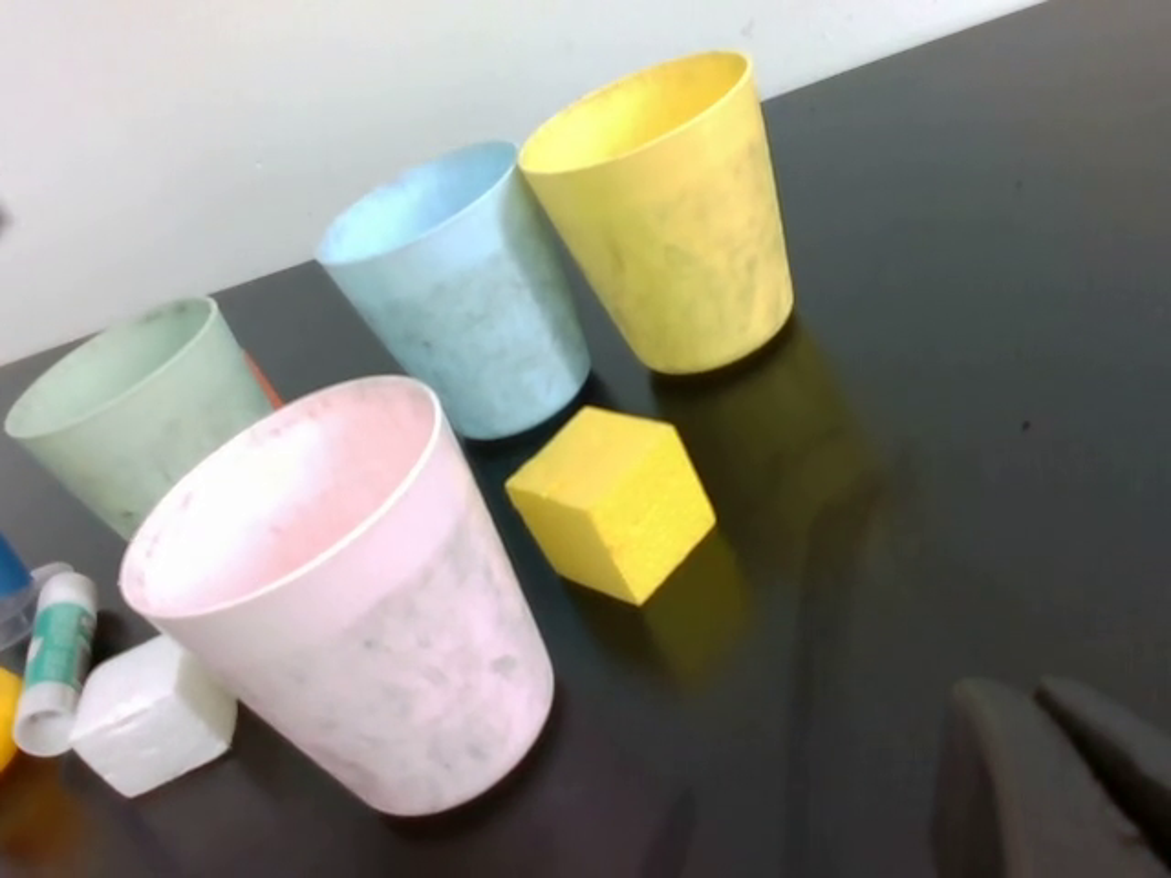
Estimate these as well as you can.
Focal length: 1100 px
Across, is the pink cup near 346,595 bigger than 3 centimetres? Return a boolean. True
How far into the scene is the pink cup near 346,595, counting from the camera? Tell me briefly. The pink cup near 346,595 sits about 21.3 centimetres away.
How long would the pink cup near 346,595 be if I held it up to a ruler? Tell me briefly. Roughly 10.5 centimetres at its longest.
